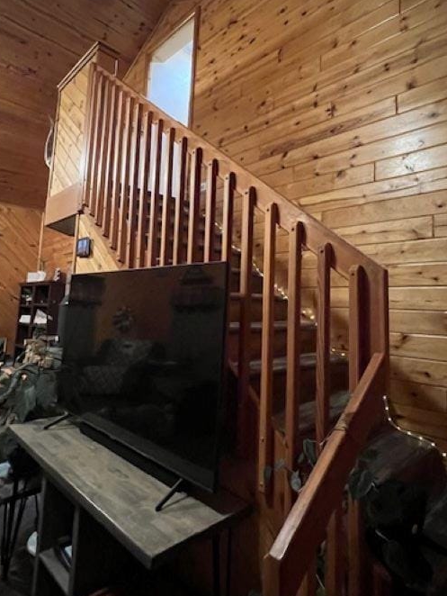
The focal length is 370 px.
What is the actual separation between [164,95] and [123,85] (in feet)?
7.21

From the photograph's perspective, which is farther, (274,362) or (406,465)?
(274,362)

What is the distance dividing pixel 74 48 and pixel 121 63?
68 centimetres

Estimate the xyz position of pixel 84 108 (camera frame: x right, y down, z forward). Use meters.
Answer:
(-1.24, -1.70, 3.24)

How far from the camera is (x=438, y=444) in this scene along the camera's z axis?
191 cm

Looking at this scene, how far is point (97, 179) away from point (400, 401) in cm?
254

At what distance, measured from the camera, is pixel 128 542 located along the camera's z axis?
1.15 m

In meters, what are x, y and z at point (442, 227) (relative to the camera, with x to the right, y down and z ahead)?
(1.18, -0.38, 1.88)

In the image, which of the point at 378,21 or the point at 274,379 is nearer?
the point at 274,379

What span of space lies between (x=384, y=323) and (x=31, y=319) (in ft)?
17.7

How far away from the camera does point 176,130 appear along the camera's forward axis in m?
2.08

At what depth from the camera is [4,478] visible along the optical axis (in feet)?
7.13

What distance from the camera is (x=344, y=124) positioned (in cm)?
236

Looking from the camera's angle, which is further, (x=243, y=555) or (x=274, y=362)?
(x=274, y=362)

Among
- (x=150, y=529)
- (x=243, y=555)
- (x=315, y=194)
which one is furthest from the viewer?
(x=315, y=194)

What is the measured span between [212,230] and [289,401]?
0.88 m

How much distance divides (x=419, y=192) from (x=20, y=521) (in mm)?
2894

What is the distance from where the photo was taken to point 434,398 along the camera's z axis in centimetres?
193

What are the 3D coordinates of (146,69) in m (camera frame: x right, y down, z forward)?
(-1.00, -2.96, 4.58)

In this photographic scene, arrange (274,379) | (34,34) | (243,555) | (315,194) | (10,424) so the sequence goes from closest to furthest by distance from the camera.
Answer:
(243,555), (274,379), (10,424), (315,194), (34,34)

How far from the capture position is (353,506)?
113 cm

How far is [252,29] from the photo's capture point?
3.15 metres

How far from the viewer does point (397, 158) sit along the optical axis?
6.80 feet
